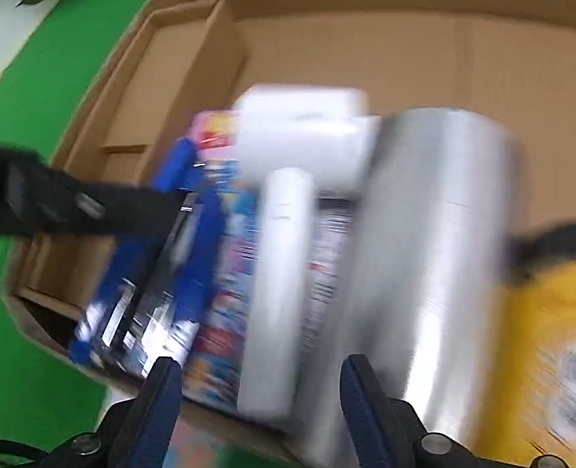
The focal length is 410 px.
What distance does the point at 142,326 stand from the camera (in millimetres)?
188

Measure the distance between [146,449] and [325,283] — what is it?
0.12 metres

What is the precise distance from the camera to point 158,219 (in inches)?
6.52

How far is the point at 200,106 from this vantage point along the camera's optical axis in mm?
291

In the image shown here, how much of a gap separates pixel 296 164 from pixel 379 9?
0.705ft

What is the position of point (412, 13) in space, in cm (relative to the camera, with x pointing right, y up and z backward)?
(10.8, 18.7, -30.0)

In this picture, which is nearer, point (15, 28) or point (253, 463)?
point (253, 463)

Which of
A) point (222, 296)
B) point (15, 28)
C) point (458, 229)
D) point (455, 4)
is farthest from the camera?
point (15, 28)

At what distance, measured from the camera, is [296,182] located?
187 mm

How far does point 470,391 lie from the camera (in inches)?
5.05

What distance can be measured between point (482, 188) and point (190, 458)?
7.37 inches

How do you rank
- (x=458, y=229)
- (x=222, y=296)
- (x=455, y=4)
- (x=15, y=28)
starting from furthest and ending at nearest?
(x=15, y=28), (x=455, y=4), (x=222, y=296), (x=458, y=229)

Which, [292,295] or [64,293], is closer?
[292,295]

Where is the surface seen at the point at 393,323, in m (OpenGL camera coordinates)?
(0.039, -0.033, -0.145)

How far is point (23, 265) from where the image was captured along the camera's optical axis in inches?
9.18

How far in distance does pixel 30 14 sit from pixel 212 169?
2.511ft

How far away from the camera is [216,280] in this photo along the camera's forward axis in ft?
0.67

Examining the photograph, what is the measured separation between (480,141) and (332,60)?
0.18 m

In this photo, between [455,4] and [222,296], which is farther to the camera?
[455,4]

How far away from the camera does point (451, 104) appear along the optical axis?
0.26 metres

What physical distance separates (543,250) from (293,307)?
108mm

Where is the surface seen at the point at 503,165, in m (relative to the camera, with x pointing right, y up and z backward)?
(0.094, 0.030, -0.159)

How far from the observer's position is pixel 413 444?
3.00 inches
